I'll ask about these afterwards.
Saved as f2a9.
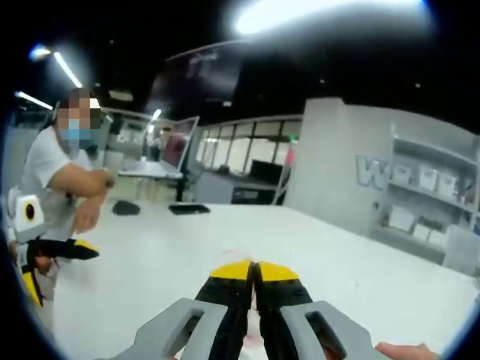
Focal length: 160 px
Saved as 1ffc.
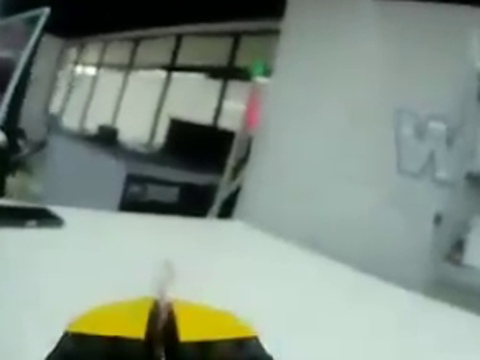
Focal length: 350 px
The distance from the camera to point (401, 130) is 310 cm.
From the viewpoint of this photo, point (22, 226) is 51 cm away.
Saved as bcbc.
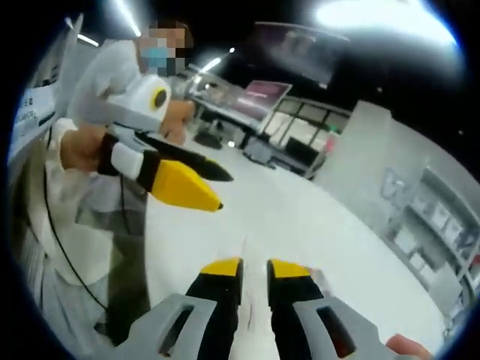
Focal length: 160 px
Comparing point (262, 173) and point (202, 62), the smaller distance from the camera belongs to point (262, 173).
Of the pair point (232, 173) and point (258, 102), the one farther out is point (258, 102).
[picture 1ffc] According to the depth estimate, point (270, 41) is 411 cm from the camera.
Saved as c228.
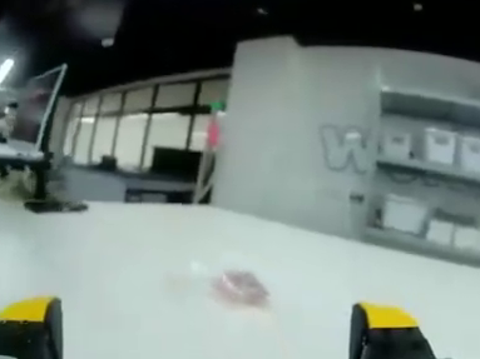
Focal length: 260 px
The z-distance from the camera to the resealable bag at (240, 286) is 37 cm.
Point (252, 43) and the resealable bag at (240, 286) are 417 cm apart.
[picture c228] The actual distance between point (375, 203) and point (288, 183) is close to 120 cm.
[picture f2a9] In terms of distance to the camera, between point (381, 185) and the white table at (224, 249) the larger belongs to point (381, 185).
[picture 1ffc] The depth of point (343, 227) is 331 cm.
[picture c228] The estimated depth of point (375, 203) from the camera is 275 cm.
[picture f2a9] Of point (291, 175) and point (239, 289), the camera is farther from point (291, 175).
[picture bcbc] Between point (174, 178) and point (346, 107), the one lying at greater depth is point (346, 107).
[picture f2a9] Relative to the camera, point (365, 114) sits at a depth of 248 cm.
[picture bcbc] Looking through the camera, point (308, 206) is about 51 cm away.
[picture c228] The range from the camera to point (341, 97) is 328 cm.
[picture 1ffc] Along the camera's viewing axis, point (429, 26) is 293 cm out.
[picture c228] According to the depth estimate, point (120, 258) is 38 cm from the camera.
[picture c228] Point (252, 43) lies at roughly 383 cm from the camera.
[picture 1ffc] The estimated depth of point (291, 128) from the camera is 365 cm.
